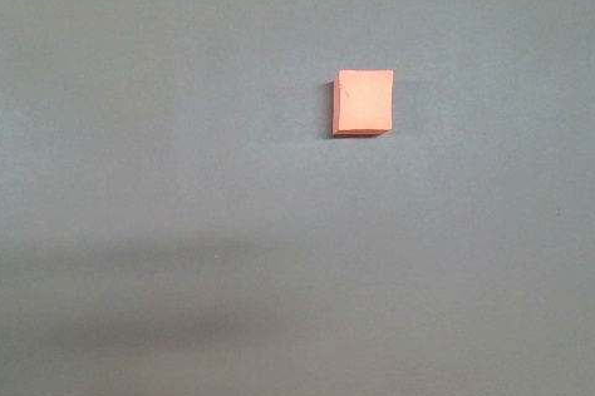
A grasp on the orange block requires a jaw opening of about 6.5cm.
